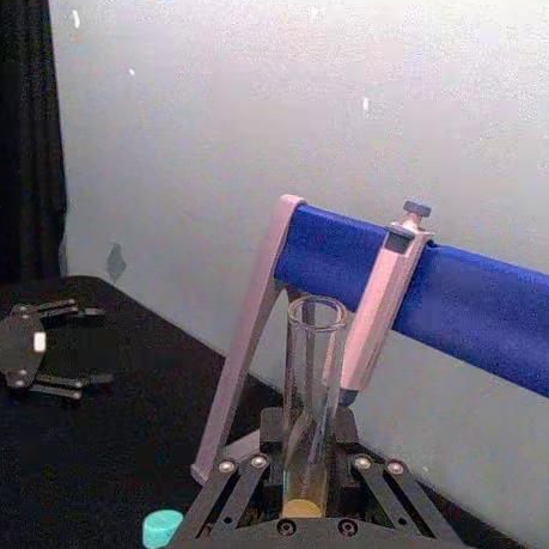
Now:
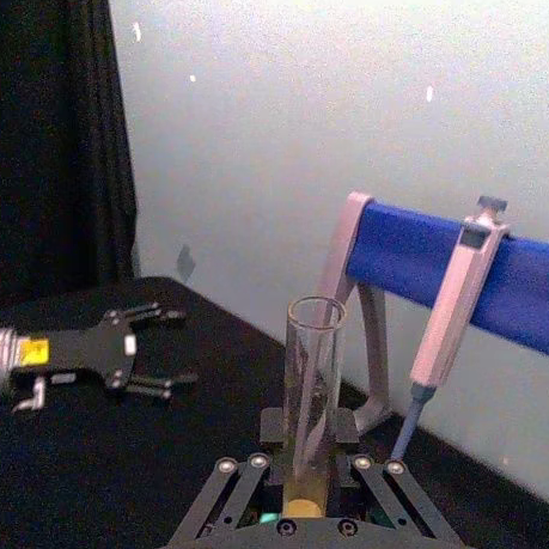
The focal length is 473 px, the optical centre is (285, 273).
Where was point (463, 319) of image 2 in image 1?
[386, 324]
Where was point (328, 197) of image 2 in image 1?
[263, 201]
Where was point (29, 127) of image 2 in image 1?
out of view
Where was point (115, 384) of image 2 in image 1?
[18, 383]
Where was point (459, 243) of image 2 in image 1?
[384, 247]
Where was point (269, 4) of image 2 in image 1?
[214, 1]
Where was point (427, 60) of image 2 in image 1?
[365, 70]
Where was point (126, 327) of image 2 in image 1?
[36, 322]
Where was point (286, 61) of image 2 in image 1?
[228, 60]
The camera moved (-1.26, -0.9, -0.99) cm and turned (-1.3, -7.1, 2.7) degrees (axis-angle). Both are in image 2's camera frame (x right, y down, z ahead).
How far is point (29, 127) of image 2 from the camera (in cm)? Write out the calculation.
In image 1: out of view, so can't triangulate
Depth by eye ≈ 89.0 cm
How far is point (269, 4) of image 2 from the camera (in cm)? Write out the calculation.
In image 1: (214, 1)
Lens distortion: small
Corrected for the turn = (214, 1) rotated by (1.3, 7.1, -2.7) degrees = (260, -8)
Shift in y = -8 - 4 = -12 px
Pixels from centre = -8 - 273 = -281 px
Depth = (focal length × move down - pixels from centre × move ahead) / shift = (473 × (-0.9) - (-281) × (-0.99)) / (-12) = (-425.7 - 278.19) / (-12) = -703.89 / (-12) = 58.7 cm
